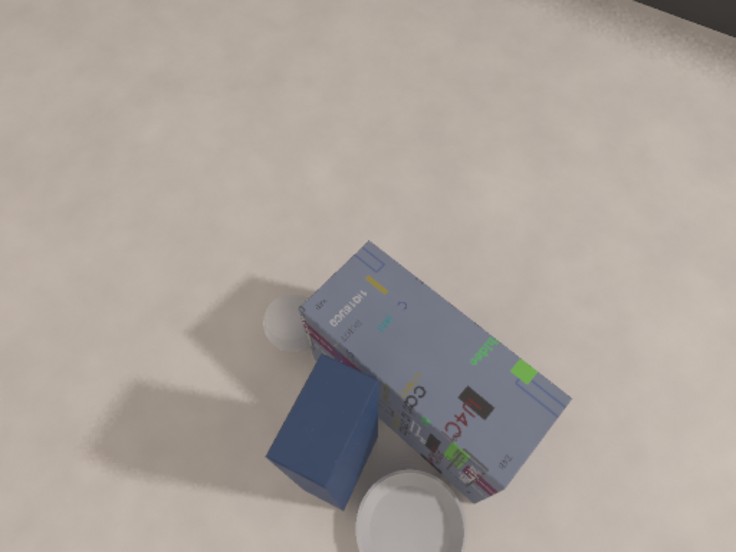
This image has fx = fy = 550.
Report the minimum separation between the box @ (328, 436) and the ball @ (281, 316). Roughly 5.4cm
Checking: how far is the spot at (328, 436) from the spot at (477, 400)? Roughly 9.6cm
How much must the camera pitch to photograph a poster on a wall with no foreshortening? Roughly 63 deg
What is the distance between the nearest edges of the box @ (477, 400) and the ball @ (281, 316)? Roughly 0.5cm
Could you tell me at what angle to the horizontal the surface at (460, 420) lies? Roughly 0 deg
